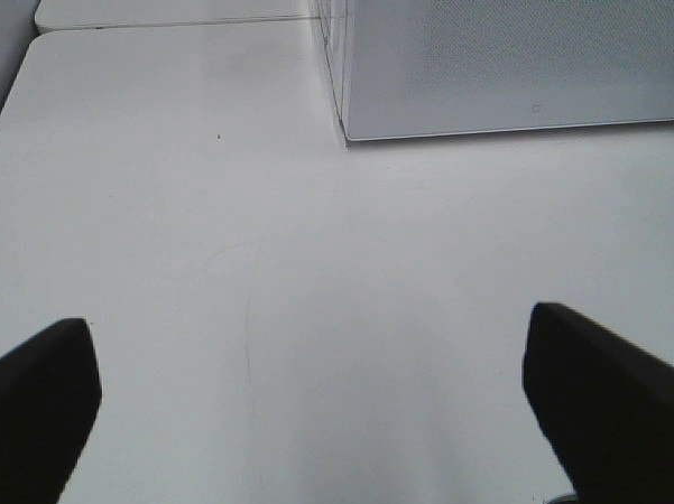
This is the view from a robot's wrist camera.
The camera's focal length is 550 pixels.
The microwave at x=496, y=56 lies roughly 42.6 centimeters from the fingertips.
